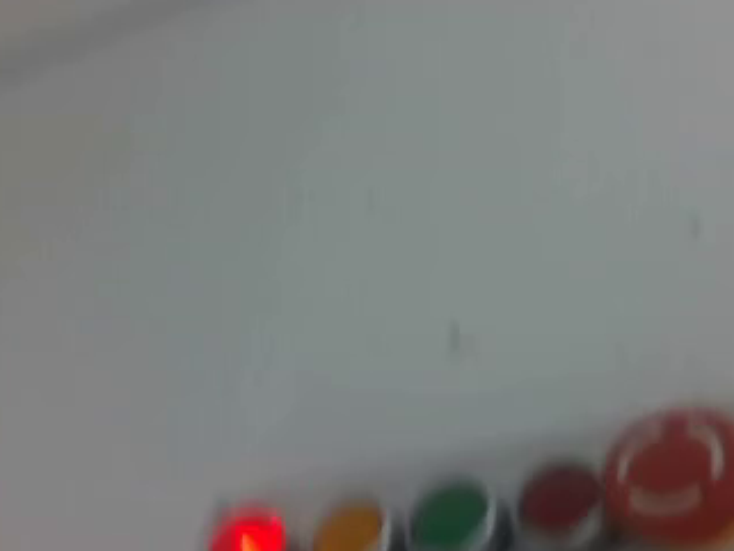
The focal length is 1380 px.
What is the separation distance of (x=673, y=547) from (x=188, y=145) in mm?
507

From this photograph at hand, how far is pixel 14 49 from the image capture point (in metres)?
0.979

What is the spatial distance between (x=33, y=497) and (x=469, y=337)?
23.1 cm

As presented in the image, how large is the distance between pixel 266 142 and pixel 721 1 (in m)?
0.254

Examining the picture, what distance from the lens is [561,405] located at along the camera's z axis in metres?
0.500

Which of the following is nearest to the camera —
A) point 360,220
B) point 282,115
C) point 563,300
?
point 563,300

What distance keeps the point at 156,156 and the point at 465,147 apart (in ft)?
0.776

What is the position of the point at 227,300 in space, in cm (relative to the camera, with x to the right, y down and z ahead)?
(-6.8, 1.2, 66.7)

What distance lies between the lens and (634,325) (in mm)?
509

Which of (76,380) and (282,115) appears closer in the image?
(76,380)

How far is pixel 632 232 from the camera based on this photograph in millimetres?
545

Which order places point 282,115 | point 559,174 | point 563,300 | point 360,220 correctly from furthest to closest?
point 282,115
point 360,220
point 559,174
point 563,300

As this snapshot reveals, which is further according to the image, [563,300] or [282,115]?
[282,115]

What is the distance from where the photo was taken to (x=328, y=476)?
54.2 cm

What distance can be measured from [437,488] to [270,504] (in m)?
0.070

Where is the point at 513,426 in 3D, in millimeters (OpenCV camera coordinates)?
(53, 55, 507)

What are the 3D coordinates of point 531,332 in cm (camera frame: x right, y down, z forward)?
(6.4, 2.2, 53.6)

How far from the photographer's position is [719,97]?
57.5 cm

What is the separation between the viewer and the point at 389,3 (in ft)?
2.575

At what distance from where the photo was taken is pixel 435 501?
38.8cm

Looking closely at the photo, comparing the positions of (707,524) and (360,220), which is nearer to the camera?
(707,524)

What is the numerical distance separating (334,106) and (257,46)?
122 millimetres

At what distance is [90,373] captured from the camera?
69.1 centimetres
